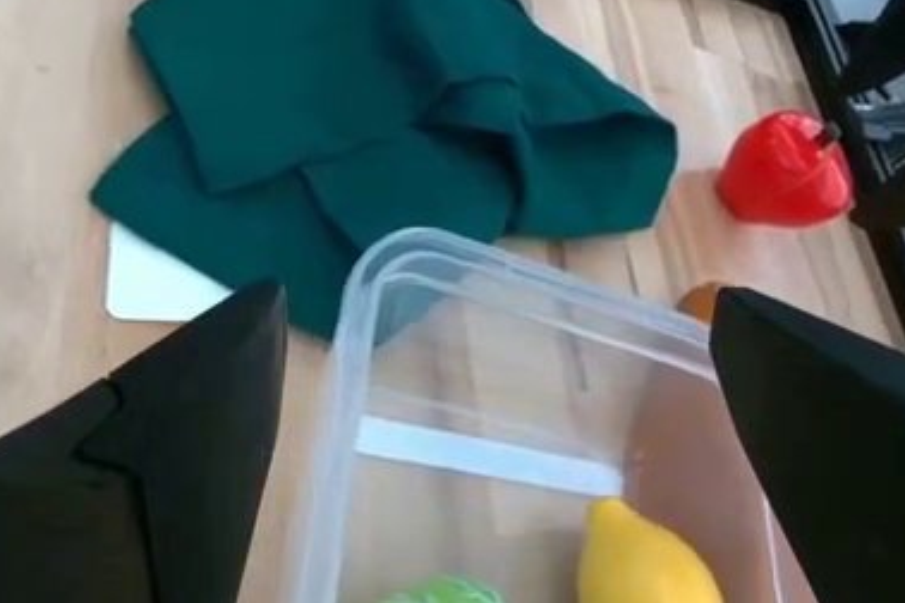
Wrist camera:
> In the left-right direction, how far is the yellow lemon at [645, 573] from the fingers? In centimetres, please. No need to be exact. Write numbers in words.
right: six centimetres
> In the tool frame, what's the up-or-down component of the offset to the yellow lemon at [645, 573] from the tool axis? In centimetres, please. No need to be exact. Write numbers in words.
down: fourteen centimetres
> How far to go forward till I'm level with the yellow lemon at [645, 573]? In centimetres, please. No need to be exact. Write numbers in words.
nine centimetres
